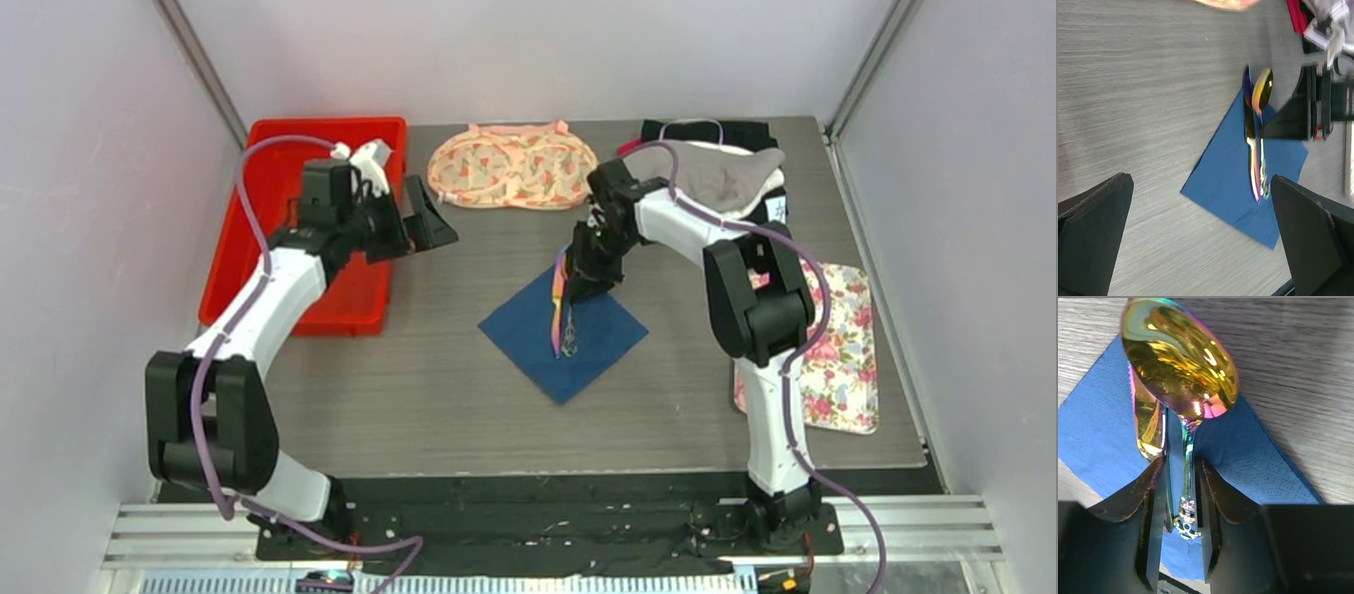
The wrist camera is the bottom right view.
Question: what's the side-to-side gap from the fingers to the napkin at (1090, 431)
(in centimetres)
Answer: Left: 6.4 cm

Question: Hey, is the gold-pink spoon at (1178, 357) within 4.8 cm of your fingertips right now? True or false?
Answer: False

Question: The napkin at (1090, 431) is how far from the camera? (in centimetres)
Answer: Around 18.4 cm

